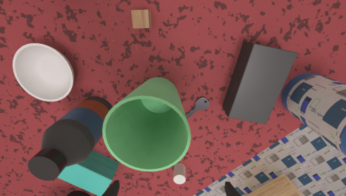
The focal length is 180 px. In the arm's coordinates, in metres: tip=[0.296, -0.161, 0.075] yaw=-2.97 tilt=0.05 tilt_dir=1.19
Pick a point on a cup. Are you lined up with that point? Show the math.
Cup: at (148, 127)
Going straight down, the gripper lands at: (175, 102)
Gap right in the picture ~ -0.036 m
Gap up in the picture ~ -0.023 m
Picture right, in the arm's axes = (cos(yaw), sin(yaw)) = (cos(-2.97), sin(-2.97)) = (-0.985, -0.171)
Picture up, in the arm's axes = (-sin(yaw), cos(yaw)) = (0.171, -0.985)
Move = gap right * picture right + gap up * picture up = -0.036 * (-0.985, -0.171) + (-0.023) * (0.171, -0.985) = (0.032, 0.029) m
New position = tip + move = (0.296, -0.161) + (0.032, 0.029) = (0.328, -0.132) m
Length of the move = sqrt(0.032**2 + 0.029**2) = 0.043 m
Lined up (within 0.02 m)? 0.043 >= 0.02, so no
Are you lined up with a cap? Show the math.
Cap: at (179, 173)
Going straight down, the gripper lands at: (175, 102)
Gap right in the picture ~ 0.009 m
Gap up in the picture ~ -0.120 m
Picture right, in the arm's axes = (cos(yaw), sin(yaw)) = (cos(-2.97), sin(-2.97)) = (-0.985, -0.171)
Picture up, in the arm's axes = (-sin(yaw), cos(yaw)) = (0.171, -0.985)
Move = gap right * picture right + gap up * picture up = 0.009 * (-0.985, -0.171) + (-0.120) * (0.171, -0.985) = (-0.029, 0.117) m
New position = tip + move = (0.296, -0.161) + (-0.029, 0.117) = (0.267, -0.044) m
Length of the move = sqrt((-0.029)**2 + 0.117**2) = 0.121 m
Lined up (within 0.02 m)? 0.121 >= 0.02, so no
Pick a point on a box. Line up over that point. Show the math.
Box: at (257, 82)
Going straight down, the gripper lands at: (175, 102)
Gap right in the picture ~ 0.101 m
Gap up in the picture ~ 0.042 m
Picture right, in the arm's axes = (cos(yaw), sin(yaw)) = (cos(-2.97), sin(-2.97)) = (-0.985, -0.171)
Picture up, in the arm's axes = (-sin(yaw), cos(yaw)) = (0.171, -0.985)
Move = gap right * picture right + gap up * picture up = 0.101 * (-0.985, -0.171) + 0.042 * (0.171, -0.985) = (-0.092, -0.059) m
New position = tip + move = (0.296, -0.161) + (-0.092, -0.059) = (0.204, -0.220) m
Length of the move = sqrt((-0.092)**2 + (-0.059)**2) = 0.109 m
Already lined up (within 0.02 m)? 0.109 >= 0.02, so no
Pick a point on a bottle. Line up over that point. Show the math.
Bottle: at (70, 139)
Going straight down, the gripper lands at: (175, 102)
Gap right in the picture ~ -0.111 m
Gap up in the picture ~ -0.008 m
Picture right, in the arm's axes = (cos(yaw), sin(yaw)) = (cos(-2.97), sin(-2.97)) = (-0.985, -0.171)
Picture up, in the arm's axes = (-sin(yaw), cos(yaw)) = (0.171, -0.985)
Move = gap right * picture right + gap up * picture up = -0.111 * (-0.985, -0.171) + (-0.008) * (0.171, -0.985) = (0.108, 0.027) m
New position = tip + move = (0.296, -0.161) + (0.108, 0.027) = (0.404, -0.134) m
Length of the move = sqrt(0.108**2 + 0.027**2) = 0.111 m
Already lined up (within 0.02 m)? 0.111 >= 0.02, so no
